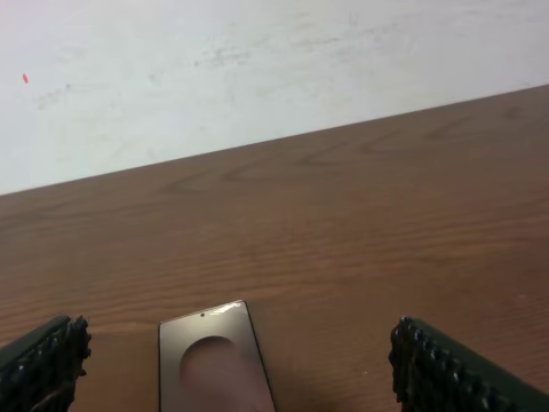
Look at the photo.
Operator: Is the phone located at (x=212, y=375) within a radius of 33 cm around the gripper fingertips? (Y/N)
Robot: Y
